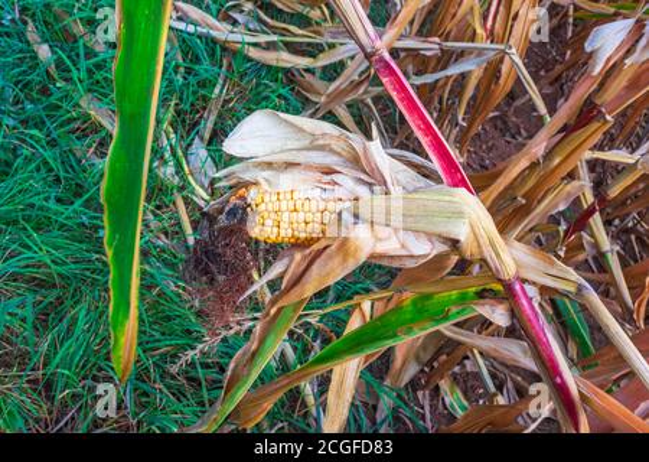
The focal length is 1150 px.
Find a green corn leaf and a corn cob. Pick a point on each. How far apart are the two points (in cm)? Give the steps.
Green corn leaf: at (371, 342), depth ≈ 103.8 cm
Corn cob: at (292, 215), depth ≈ 95.2 cm
Gap in the image plane ≈ 13.2 cm
Depth gap = 103.8 - 95.2 = 8.6 cm
Total distance = sqrt(gap in the image plane^2 + depth gap^2) = sqrt(13.2^2 + 8.6^2) = 15.8 cm
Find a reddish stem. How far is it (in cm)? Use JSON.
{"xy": [542, 347], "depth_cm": 95.0}
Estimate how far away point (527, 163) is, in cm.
113.9
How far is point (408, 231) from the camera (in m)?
0.93
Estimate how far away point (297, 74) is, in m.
1.44
